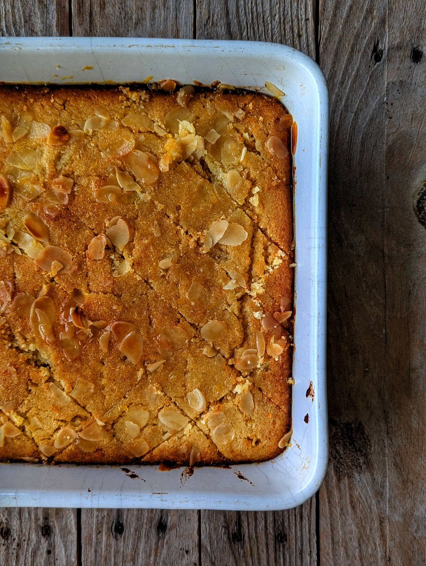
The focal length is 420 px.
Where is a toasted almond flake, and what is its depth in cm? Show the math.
Pixel: (55, 256)
Edge pixels: (37, 256), (76, 266)
Size in the image = sqrt((76 - 37)^2 + (266 - 256)^2) = 40 px
Real size ≈ 2.0 cm
Depth = focal length * real size / size in the image = 420 * 2.0 / 40 = 21.0 cm
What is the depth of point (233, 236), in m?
0.212
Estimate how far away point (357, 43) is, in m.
0.228
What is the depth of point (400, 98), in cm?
23.0
